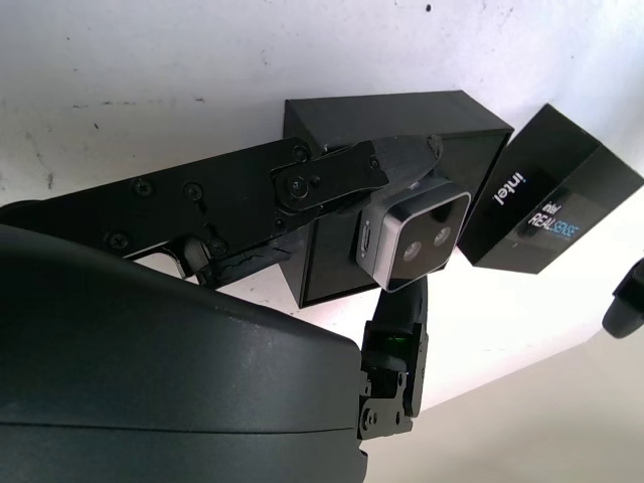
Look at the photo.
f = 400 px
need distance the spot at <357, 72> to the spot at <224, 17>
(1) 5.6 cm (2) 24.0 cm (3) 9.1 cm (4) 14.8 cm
1
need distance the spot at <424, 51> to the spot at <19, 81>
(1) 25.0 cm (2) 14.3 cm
2
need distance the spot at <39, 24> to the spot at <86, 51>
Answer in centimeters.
1.2 cm
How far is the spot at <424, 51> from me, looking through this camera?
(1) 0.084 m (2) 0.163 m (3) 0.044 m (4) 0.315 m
2
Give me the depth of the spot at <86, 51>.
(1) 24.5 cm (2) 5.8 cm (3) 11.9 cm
3
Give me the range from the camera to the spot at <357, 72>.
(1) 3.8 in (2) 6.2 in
2
